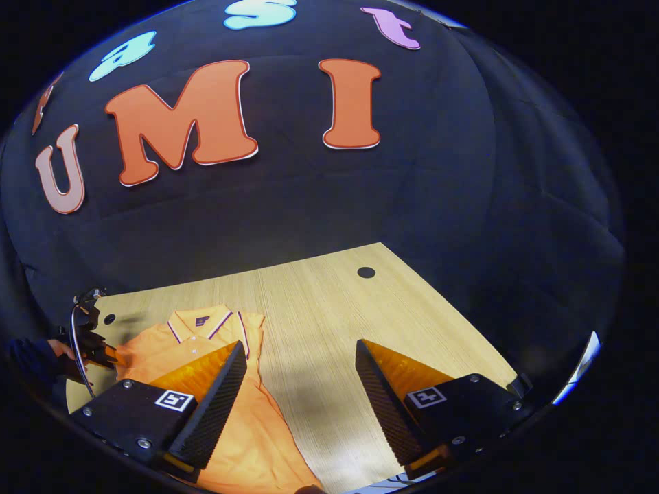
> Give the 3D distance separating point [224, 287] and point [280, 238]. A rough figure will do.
232 millimetres
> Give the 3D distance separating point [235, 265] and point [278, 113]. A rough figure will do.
494 millimetres
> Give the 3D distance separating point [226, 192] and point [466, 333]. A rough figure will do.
677 millimetres
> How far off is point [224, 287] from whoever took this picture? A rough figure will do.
579 millimetres
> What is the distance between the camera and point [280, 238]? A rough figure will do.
620 millimetres
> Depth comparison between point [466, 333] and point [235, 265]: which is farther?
point [235, 265]
